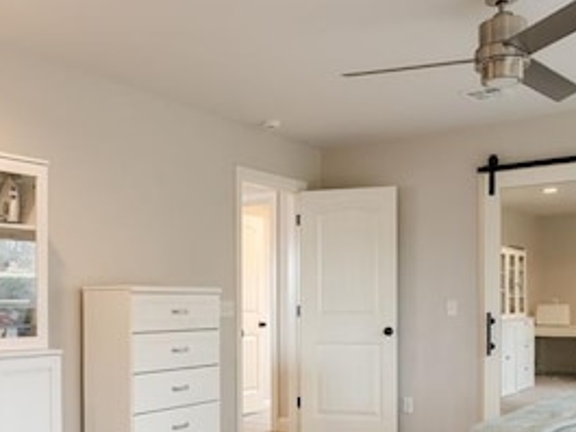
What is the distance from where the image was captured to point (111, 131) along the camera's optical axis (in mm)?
4060

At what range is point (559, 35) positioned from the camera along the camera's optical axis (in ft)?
8.48

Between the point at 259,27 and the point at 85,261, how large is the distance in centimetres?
162

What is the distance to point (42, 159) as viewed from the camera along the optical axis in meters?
3.54

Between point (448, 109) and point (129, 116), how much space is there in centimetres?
219

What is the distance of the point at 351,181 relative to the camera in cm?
581

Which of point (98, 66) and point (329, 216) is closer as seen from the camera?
point (98, 66)

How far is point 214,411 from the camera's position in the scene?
400 centimetres

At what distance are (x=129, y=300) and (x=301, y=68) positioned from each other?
1636mm

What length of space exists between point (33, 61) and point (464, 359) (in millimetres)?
3617

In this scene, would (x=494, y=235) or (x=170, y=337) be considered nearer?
(x=170, y=337)

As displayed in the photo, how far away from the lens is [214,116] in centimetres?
487

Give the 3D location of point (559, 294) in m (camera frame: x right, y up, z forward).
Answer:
(3.39, -1.02, 8.57)

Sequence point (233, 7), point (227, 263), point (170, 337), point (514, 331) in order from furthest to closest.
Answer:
point (514, 331)
point (227, 263)
point (170, 337)
point (233, 7)

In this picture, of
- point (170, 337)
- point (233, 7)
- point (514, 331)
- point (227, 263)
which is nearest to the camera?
point (233, 7)

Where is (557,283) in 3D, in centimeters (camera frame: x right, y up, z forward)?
(337, -89, 861)

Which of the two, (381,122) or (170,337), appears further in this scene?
(381,122)

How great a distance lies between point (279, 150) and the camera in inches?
217

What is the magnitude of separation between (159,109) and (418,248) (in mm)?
2316

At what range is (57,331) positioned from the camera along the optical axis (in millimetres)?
3579

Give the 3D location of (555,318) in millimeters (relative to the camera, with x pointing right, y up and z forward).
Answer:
(3329, -1317, 8503)

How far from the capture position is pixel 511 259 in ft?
25.2

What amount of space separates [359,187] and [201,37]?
99.2 inches
